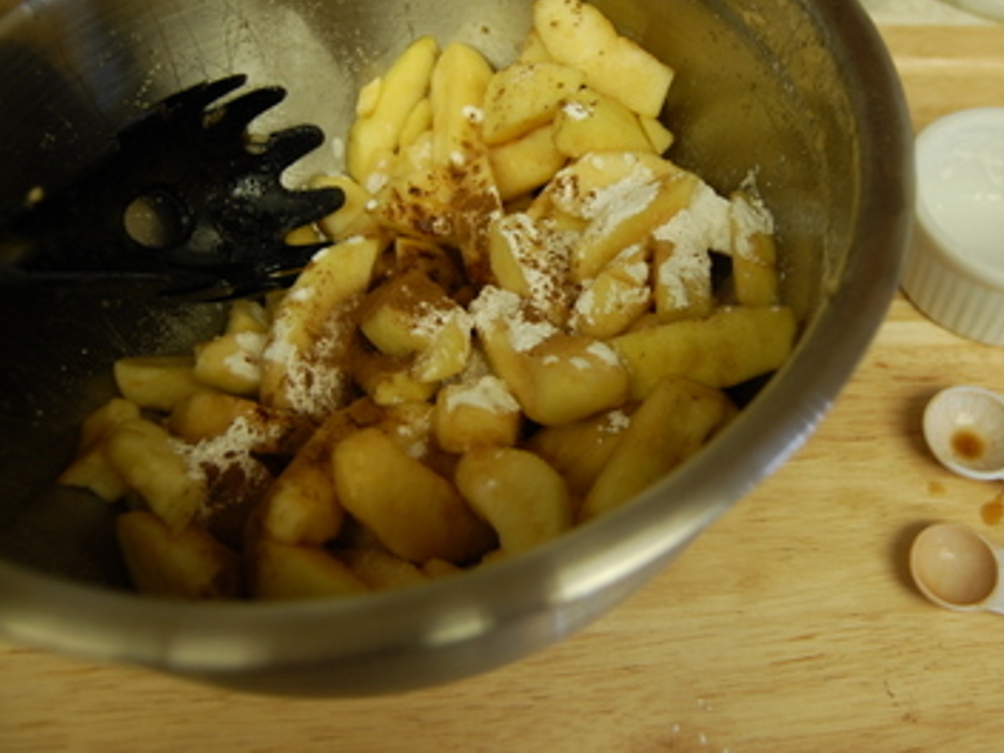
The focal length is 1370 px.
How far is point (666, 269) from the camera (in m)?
0.439
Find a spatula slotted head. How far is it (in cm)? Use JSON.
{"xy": [186, 201], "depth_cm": 45.1}
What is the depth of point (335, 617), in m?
0.304
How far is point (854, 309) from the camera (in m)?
0.351
